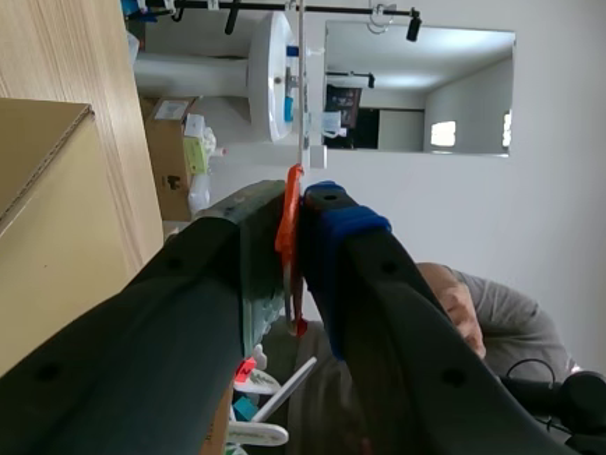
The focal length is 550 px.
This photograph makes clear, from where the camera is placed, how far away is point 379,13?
172.7 centimetres

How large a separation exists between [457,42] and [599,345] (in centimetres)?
157.4

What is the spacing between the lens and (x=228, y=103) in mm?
2317

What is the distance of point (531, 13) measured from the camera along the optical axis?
2.297 m

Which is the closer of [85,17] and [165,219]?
[85,17]

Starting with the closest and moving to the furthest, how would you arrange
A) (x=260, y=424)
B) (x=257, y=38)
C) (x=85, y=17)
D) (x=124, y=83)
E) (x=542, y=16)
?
(x=85, y=17) → (x=124, y=83) → (x=260, y=424) → (x=257, y=38) → (x=542, y=16)

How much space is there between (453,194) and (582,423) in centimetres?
163.8

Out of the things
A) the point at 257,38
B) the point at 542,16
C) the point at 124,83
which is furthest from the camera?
the point at 542,16

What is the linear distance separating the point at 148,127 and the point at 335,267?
2052mm

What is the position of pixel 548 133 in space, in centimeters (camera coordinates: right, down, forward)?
(111.6, -42.7, 237.9)

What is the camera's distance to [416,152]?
2.452 metres

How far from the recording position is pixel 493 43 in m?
2.365

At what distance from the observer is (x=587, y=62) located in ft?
7.586

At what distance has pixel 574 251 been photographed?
8.039ft

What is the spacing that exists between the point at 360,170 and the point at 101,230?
2310mm

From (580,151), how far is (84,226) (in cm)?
259.2

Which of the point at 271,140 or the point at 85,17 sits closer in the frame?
the point at 85,17

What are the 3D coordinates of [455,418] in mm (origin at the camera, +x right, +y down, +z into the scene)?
(17, 21, 61)

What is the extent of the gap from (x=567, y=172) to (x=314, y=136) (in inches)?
46.04

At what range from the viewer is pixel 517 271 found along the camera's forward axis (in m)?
2.486

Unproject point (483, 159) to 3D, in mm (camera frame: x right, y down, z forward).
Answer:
(826, -308, 2425)

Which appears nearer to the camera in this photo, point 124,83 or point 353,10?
point 124,83

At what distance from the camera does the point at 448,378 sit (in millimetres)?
68
